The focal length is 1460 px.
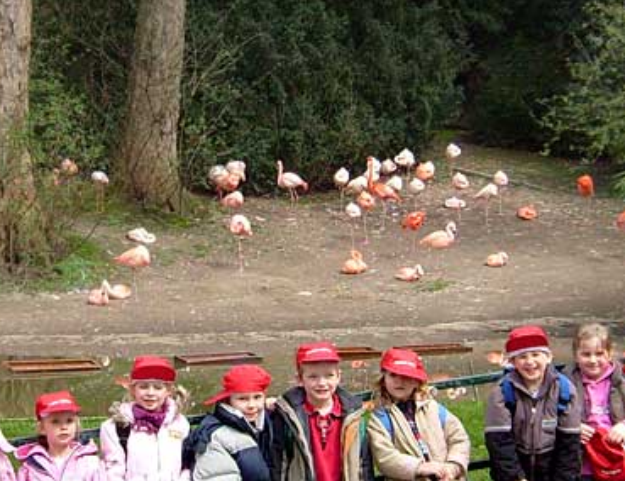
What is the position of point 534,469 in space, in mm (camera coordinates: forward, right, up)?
(6362, 967, -1001)

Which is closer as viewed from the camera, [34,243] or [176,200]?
[34,243]

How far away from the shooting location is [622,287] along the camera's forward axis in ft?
60.4

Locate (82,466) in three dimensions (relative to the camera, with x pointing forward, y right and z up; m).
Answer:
(5.82, -0.92, -0.91)

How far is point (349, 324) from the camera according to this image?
15.7 meters

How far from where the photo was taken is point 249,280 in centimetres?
1875

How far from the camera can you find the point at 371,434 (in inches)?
244

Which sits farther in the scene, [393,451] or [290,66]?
[290,66]

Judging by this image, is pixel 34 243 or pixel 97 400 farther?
pixel 34 243

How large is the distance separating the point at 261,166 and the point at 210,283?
647 cm

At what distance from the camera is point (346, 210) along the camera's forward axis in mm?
22712

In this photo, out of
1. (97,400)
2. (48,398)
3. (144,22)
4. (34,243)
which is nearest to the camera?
(48,398)

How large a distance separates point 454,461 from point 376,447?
0.34m

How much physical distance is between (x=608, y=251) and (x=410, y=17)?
779 cm

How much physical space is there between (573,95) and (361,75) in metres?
4.65

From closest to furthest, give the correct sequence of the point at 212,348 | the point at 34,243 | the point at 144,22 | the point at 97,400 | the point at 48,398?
the point at 48,398 < the point at 97,400 < the point at 212,348 < the point at 34,243 < the point at 144,22

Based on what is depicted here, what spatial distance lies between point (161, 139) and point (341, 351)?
9.89m

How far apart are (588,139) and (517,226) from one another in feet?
22.7

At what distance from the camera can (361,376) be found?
12.2m

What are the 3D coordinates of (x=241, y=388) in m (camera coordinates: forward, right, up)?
(5.96, -0.29, -0.61)

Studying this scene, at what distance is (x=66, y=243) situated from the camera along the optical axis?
18.8 metres

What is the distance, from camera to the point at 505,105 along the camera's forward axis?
31.1 m

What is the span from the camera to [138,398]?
599 centimetres
